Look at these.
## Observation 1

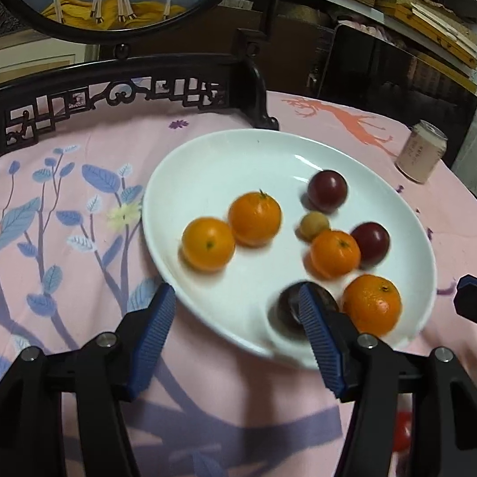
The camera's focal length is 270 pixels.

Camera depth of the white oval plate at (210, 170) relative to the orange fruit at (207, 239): farther.
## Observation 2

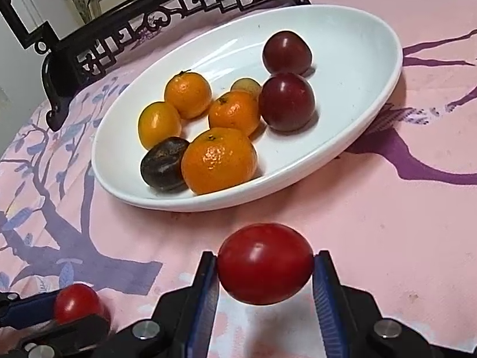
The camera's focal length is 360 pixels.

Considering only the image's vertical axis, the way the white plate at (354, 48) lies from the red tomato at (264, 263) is up.
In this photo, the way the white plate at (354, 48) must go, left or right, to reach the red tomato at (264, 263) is left.
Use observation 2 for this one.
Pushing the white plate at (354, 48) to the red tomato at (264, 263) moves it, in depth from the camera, closer
